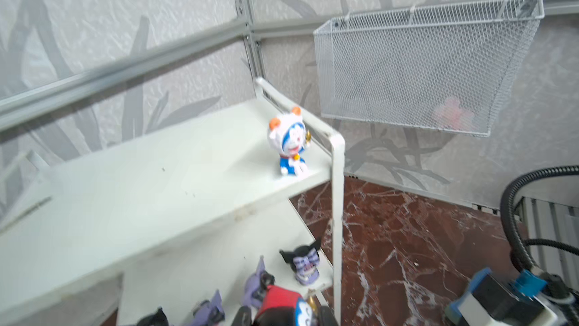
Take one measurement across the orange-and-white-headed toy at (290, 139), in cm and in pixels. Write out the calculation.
Actual size ≈ 4.8 cm
Edges: (280, 114), (303, 173)
Size in the image = √((303 − 280)² + (173 − 114)²) = 63 px
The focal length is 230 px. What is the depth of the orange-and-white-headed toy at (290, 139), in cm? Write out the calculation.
Depth = focal length × actual size / size in the image = 230 × 4.8 / 63 = 17.5 cm
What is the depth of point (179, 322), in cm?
29.2
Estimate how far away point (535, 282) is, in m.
0.180
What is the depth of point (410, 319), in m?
0.398
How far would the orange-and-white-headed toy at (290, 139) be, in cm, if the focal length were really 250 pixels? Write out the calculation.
Depth = focal length × actual size / size in the image = 250 × 4.8 / 63 = 19.0 cm
